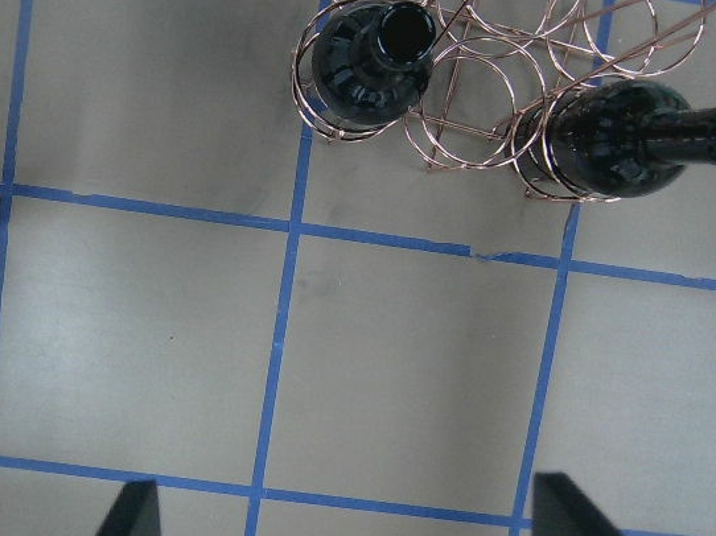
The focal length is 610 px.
Input: Tell me the end-effector-frame translation to the bottle at (374,53).
Output: 2.3 cm to the right / 14.2 cm up / 12.6 cm forward
